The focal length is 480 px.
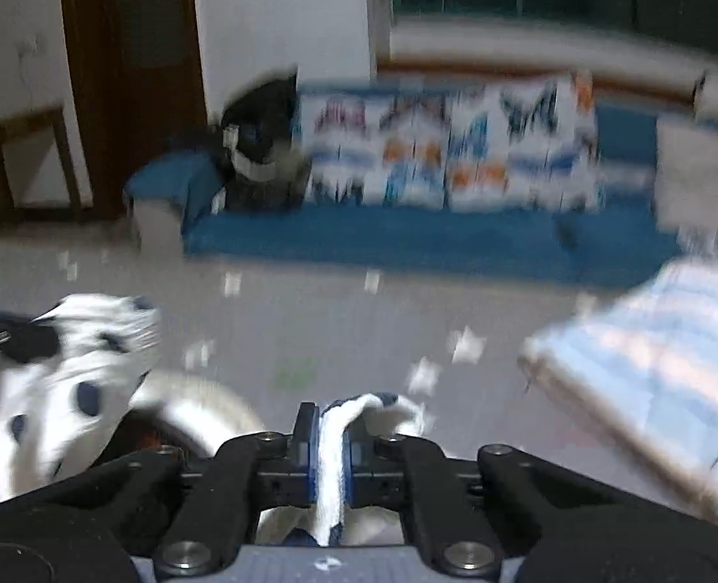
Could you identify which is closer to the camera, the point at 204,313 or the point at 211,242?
the point at 204,313

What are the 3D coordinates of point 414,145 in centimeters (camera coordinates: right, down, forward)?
(20.1, -52.1, 165.4)

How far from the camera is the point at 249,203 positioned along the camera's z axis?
1475 mm

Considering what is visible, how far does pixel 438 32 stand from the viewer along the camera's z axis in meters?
2.130

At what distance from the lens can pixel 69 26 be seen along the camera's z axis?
6.275ft

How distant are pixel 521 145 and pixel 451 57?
864 millimetres

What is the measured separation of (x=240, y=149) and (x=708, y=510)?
1553 mm

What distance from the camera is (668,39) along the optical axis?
76.17 inches

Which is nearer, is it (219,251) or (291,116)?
(219,251)

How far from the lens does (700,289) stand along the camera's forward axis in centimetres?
30.7

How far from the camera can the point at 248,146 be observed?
4.995 ft

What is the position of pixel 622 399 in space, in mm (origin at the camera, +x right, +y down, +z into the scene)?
(164, 65, 260)

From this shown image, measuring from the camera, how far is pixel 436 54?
7.112 feet

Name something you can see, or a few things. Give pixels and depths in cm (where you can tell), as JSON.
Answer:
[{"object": "garment", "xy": [69, 401]}, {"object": "dark wooden door", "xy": [134, 45], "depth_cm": 206.9}]

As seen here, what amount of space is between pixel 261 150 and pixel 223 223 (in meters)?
0.290

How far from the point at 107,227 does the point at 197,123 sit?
871mm

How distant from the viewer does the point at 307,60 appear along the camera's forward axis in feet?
6.110

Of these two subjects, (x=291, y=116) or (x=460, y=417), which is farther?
(x=291, y=116)
